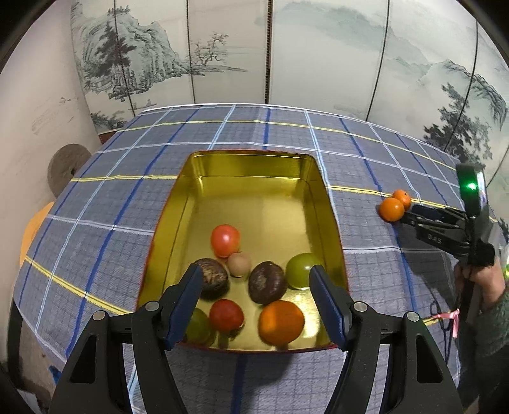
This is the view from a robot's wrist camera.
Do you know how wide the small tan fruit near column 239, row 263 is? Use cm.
2.3 cm

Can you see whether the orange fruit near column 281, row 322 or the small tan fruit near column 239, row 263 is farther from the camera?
the small tan fruit

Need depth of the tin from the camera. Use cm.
26.8 cm

